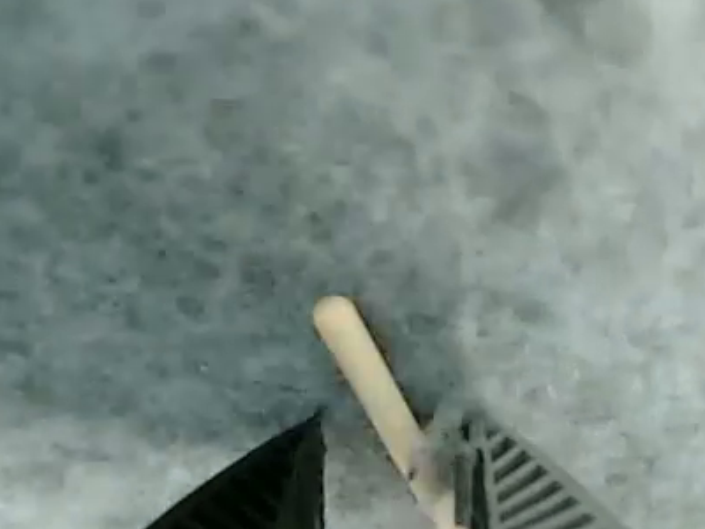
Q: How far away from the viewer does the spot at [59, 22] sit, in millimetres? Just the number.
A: 88
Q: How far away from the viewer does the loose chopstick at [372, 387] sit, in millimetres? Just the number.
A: 104
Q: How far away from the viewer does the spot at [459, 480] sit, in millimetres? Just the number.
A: 112
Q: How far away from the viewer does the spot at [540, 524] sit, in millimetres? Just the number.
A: 98
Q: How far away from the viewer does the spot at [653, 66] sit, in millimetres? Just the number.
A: 87
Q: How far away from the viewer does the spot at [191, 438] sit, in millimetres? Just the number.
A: 117
